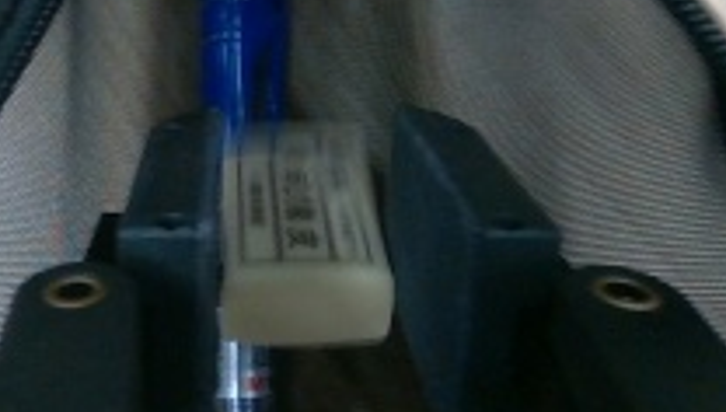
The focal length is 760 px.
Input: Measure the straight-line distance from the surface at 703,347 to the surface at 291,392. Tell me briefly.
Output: Roughly 8.4 centimeters.
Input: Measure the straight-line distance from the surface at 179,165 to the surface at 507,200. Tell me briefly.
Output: Roughly 3.6 centimeters.
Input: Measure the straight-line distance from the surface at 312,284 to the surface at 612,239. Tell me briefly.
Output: Roughly 7.6 centimeters.
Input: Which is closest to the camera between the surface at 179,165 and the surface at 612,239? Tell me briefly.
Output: The surface at 179,165 sits closer.
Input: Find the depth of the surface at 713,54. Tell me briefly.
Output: 7.7 centimeters.
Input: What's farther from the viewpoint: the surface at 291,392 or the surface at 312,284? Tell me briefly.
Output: The surface at 291,392 is further away.
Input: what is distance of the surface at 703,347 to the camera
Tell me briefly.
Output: 6.9 centimeters from the camera.
